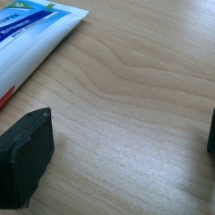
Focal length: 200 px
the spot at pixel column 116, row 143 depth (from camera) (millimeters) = 105
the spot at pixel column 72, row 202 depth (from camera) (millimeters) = 92
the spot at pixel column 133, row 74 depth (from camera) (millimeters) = 126
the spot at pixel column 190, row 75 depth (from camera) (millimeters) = 124
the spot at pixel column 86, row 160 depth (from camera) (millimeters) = 101
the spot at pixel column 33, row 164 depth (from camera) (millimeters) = 71
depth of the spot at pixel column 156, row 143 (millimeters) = 104
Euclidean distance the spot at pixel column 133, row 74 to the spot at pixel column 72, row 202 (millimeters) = 82
